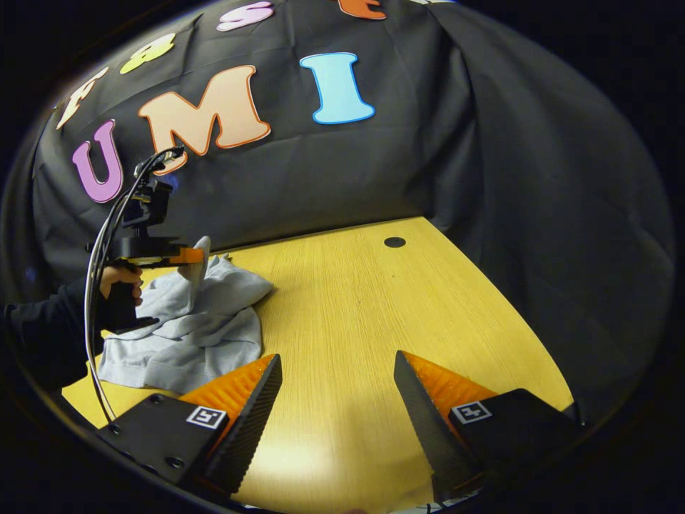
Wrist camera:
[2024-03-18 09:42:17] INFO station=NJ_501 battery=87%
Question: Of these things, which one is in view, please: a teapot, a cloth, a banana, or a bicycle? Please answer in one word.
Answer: Cloth

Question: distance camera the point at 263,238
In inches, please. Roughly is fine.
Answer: 27 inches

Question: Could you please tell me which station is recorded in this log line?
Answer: The station recorded in the log line is NJ_501.

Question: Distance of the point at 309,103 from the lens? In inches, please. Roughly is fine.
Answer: 19 inches

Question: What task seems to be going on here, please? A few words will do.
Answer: Handling or folding grey cloth

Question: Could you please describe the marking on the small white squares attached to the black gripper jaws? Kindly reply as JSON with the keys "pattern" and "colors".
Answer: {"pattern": "square fiducial-style marker", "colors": ["black", "white"]}

